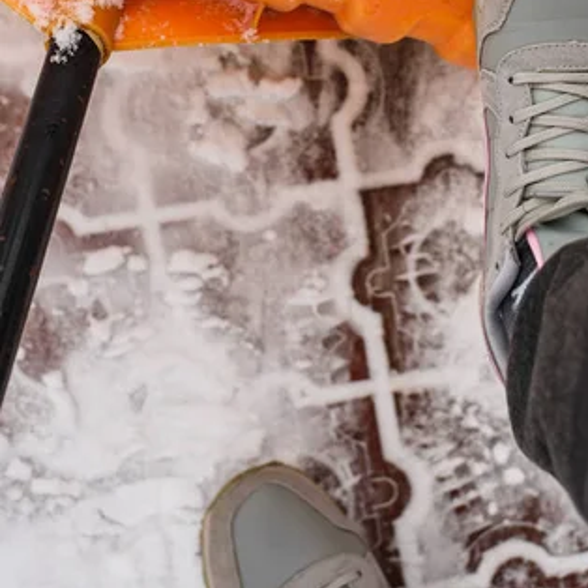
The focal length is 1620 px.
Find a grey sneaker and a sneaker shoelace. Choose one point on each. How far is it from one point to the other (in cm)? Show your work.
Grey sneaker: pixel (566, 92), depth: about 86.6 cm
Sneaker shoelace: pixel (570, 160), depth: about 85.6 cm
Offset across the image: about 3.6 cm
Depth offset = 86.6 - 85.6 = 1.0 cm
Total distance = sqrt(offset across the image^2 + depth offset^2) = sqrt(3.6^2 + 1.0^2) = 3.7 cm
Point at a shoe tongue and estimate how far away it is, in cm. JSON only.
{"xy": [579, 178], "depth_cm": 84.9}
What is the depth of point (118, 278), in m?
0.952
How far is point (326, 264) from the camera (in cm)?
96.2
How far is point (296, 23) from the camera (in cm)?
89.1
